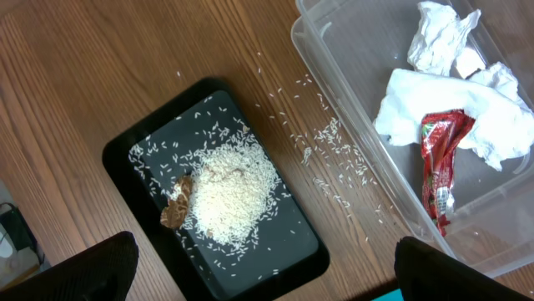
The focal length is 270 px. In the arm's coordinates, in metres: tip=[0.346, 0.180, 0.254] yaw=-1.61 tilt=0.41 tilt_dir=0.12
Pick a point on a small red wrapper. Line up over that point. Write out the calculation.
Small red wrapper: pixel (445, 126)
Where the gripper would land: (281, 166)
Offset right in the image: about 0.181 m
Offset up in the image: about 0.052 m
Image right, in the arm's axes = (cos(yaw), sin(yaw)) = (cos(-1.61), sin(-1.61)) = (-0.039, -0.999)
Image up, in the arm's axes = (-sin(yaw), cos(yaw)) = (0.999, -0.039)
Move = offset right * image right + offset up * image up = 0.181 * (-0.039, -0.999) + 0.052 * (0.999, -0.039) = (0.045, -0.183) m
Goal = tip + move = (0.346, 0.180) + (0.045, -0.183) = (0.391, -0.003) m
Length of the move = sqrt(0.045^2 + (-0.183)^2) = 0.188 m
Lined up before the move (within 0.02 m)? 0.188 >= 0.02, so no
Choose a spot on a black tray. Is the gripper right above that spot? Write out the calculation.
Black tray: pixel (295, 255)
Where the gripper would land: (281, 166)
Offset right in the image: about 0.021 m
Offset up in the image: about -0.118 m
Image right, in the arm's axes = (cos(yaw), sin(yaw)) = (cos(-1.61), sin(-1.61)) = (-0.039, -0.999)
Image up, in the arm's axes = (-sin(yaw), cos(yaw)) = (0.999, -0.039)
Move = offset right * image right + offset up * image up = 0.021 * (-0.039, -0.999) + (-0.118) * (0.999, -0.039) = (-0.119, -0.016) m
Goal = tip + move = (0.346, 0.180) + (-0.119, -0.016) = (0.227, 0.164) m
Length of the move = sqrt((-0.119)^2 + (-0.016)^2) = 0.120 m
Lined up (within 0.02 m)? 0.120 >= 0.02, so no
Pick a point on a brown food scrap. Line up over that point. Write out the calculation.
Brown food scrap: pixel (175, 212)
Where the gripper would land: (281, 166)
Offset right in the image: about -0.135 m
Offset up in the image: about -0.059 m
Image right, in the arm's axes = (cos(yaw), sin(yaw)) = (cos(-1.61), sin(-1.61)) = (-0.039, -0.999)
Image up, in the arm's axes = (-sin(yaw), cos(yaw)) = (0.999, -0.039)
Move = offset right * image right + offset up * image up = -0.135 * (-0.039, -0.999) + (-0.059) * (0.999, -0.039) = (-0.054, 0.137) m
Goal = tip + move = (0.346, 0.180) + (-0.054, 0.137) = (0.292, 0.317) m
Length of the move = sqrt((-0.054)^2 + 0.137^2) = 0.147 m
Lined up before the move (within 0.02 m)? 0.147 >= 0.02, so no
